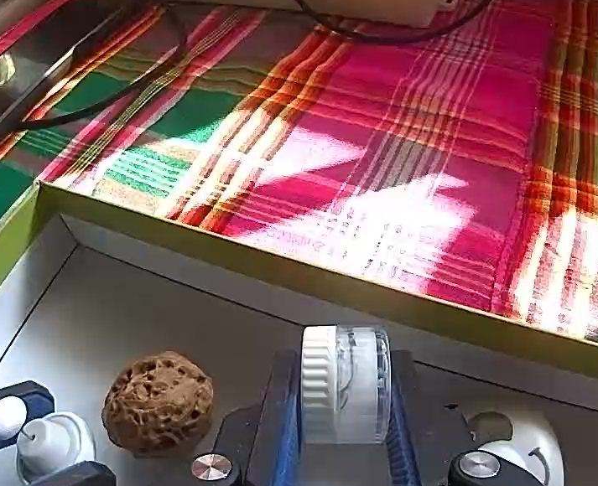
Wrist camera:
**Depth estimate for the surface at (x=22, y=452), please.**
It's about 0.110 metres away.

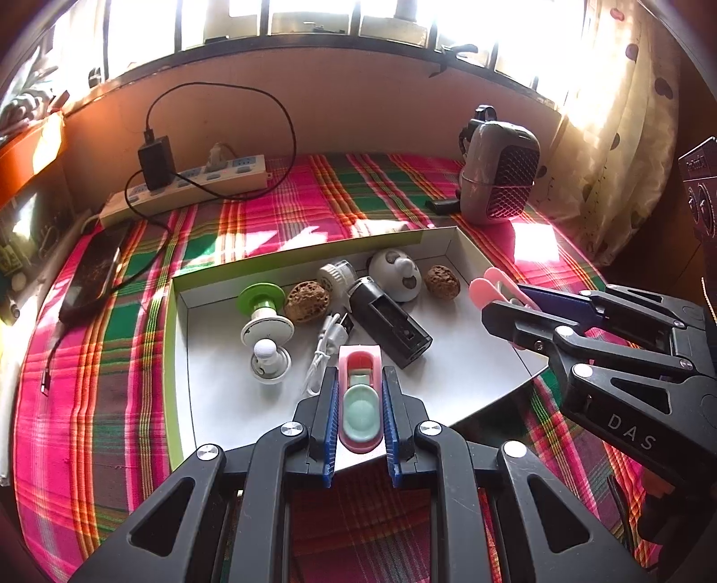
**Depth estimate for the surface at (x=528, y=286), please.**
It's about 0.136 metres away.

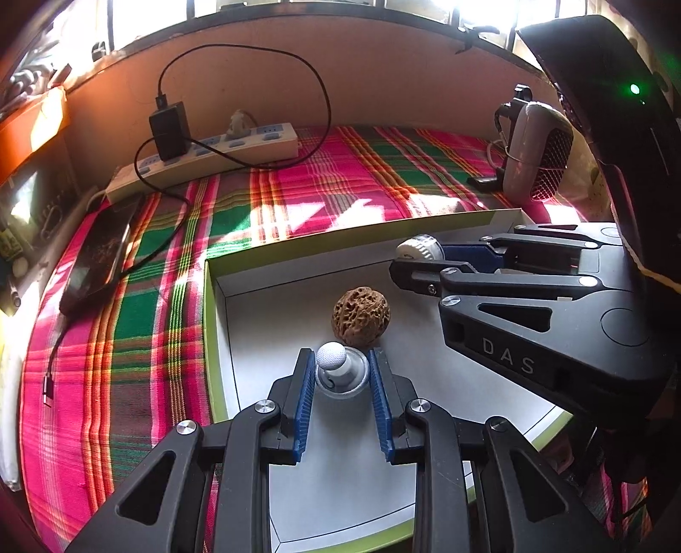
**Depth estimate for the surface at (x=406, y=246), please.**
It's about 0.144 metres away.

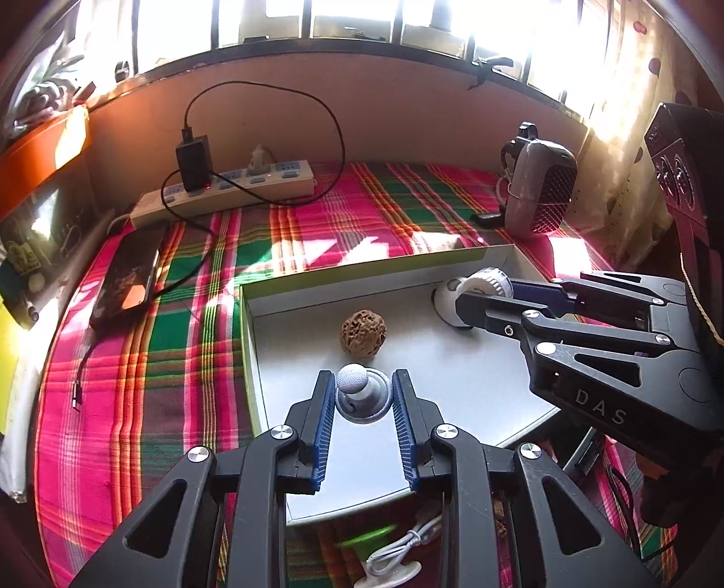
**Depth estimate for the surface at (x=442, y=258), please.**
It's about 0.219 metres away.

